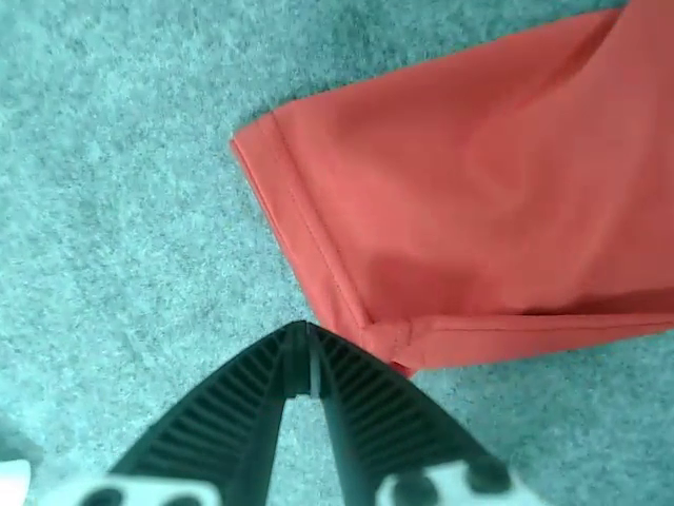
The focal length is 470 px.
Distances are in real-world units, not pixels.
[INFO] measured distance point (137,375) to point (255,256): 8 cm
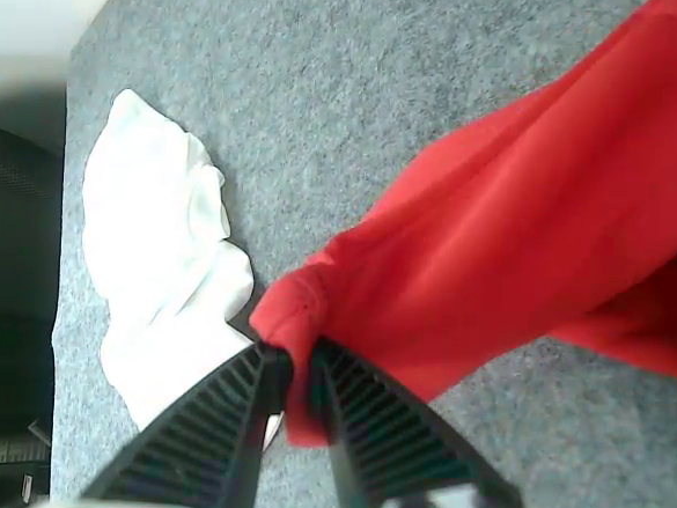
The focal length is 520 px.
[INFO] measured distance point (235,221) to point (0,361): 112 cm
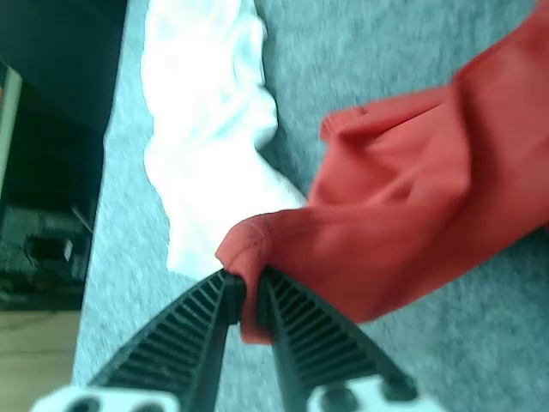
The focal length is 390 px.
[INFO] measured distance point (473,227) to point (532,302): 4 cm
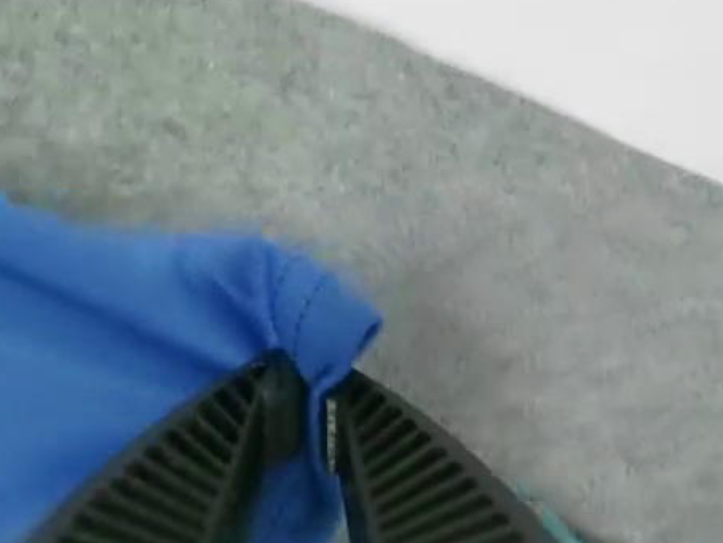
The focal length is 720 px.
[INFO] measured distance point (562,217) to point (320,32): 15 cm
